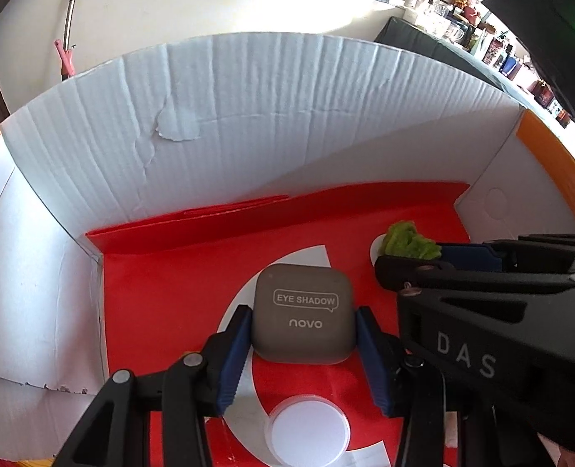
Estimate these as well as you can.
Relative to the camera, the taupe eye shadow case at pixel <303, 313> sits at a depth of 11 centimetres.
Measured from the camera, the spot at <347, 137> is 11 centimetres away.
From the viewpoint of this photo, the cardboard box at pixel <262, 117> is 9 centimetres away.
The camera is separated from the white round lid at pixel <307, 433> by 9 centimetres.
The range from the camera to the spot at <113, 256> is 12 centimetres.
